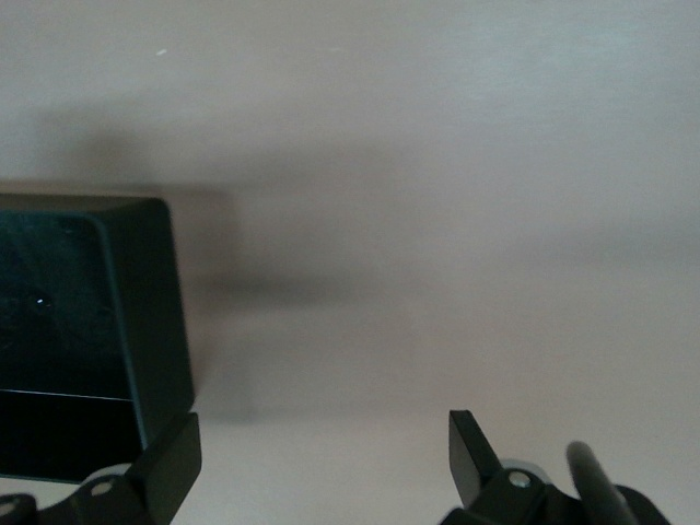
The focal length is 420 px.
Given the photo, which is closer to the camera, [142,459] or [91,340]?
[142,459]

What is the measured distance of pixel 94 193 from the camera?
38.0cm

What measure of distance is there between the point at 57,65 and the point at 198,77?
0.400 ft

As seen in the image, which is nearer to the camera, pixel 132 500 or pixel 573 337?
pixel 132 500

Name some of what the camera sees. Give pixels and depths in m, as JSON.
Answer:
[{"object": "box", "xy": [78, 328], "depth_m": 0.404}]

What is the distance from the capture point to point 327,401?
1.406 feet

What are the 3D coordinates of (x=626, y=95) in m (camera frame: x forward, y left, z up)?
(0.307, -0.200, 0.123)

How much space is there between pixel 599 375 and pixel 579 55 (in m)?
0.272

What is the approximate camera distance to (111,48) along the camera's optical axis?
1.110 ft

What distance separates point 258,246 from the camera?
0.381 meters

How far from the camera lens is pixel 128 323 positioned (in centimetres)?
29.9

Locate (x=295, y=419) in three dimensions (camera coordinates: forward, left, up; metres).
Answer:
(0.440, 0.059, -0.162)

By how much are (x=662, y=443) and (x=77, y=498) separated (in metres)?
0.481

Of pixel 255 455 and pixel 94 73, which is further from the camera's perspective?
pixel 255 455

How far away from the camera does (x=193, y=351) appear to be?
42.6 centimetres

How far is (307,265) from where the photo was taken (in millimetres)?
381

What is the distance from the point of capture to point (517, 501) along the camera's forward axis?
96 mm

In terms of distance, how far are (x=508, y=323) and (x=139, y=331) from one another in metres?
0.305
